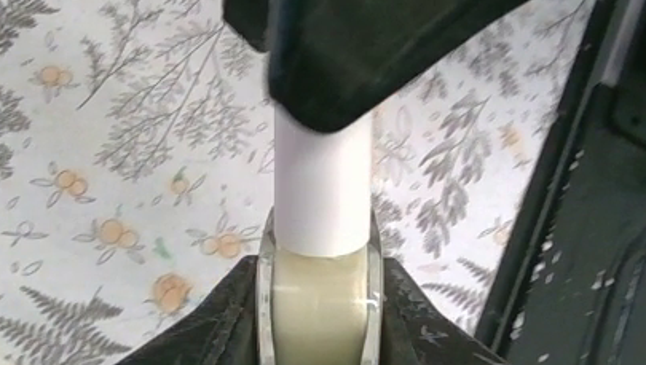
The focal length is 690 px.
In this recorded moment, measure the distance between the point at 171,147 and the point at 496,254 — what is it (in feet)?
0.632

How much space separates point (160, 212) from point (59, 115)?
7.6cm

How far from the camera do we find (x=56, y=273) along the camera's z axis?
1.118 feet

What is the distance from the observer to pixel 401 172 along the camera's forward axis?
39.6cm

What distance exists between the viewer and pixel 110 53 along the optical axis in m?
0.384

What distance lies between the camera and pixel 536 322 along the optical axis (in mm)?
382

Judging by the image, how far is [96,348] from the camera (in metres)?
0.333

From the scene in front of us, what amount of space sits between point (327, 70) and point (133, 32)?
327 millimetres

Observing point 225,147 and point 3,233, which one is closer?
point 3,233

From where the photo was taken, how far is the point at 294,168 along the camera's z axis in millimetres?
99

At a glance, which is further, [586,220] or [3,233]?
[586,220]

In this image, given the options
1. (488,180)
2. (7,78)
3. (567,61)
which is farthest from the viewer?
(567,61)

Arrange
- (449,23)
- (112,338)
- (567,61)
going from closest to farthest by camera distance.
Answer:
(449,23), (112,338), (567,61)

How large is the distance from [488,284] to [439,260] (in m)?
0.031

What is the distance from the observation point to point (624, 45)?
451 mm

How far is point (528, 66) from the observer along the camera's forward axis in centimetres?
43.8

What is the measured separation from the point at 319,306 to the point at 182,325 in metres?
0.021

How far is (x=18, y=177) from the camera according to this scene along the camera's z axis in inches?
13.86

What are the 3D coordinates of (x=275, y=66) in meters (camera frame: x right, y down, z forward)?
(-0.006, -0.015, 0.091)

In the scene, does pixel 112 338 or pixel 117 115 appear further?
pixel 117 115

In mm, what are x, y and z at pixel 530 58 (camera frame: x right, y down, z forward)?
(134, -80, 441)

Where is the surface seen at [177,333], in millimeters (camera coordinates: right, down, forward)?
(-21, 22, 99)
